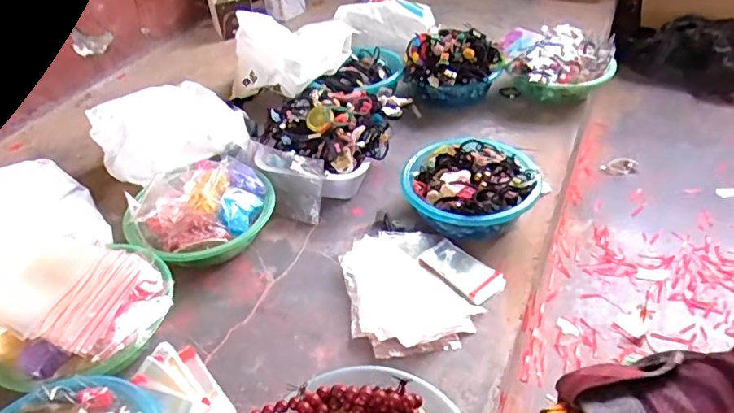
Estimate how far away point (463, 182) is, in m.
0.867
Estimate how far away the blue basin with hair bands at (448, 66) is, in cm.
119.2
